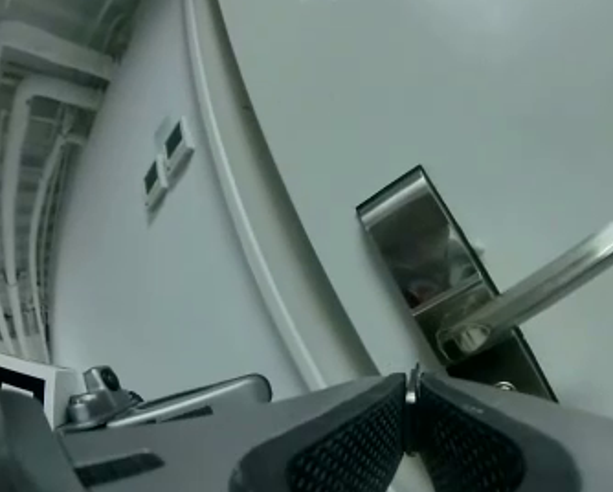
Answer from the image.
Input: Between the lock plate at pixel (424, 246) and the point at (531, 263), what's the distance? Reply in plain English.
Output: In the real scene, the lock plate at pixel (424, 246) and the point at (531, 263) are separated by 8.8 centimeters, point to point.
Input: Which one is more distant from the lens: the lock plate at pixel (424, 246) or the point at (272, 369)? Reply in plain English.
Output: Of the lock plate at pixel (424, 246) and the point at (272, 369), the one sitting further away is the point at (272, 369).
Input: What distance separates the point at (608, 195) from the camera? Reply in plain English.
Output: The range from the camera to the point at (608, 195) is 12.3 centimeters.
Input: distance from camera to the point at (445, 386)? Reply in plain English.
Output: The z-distance from the camera to the point at (445, 386) is 8.1 centimeters.
Input: From the camera's point of view, is the point at (562, 338) more than 10 centimeters away?
Output: yes
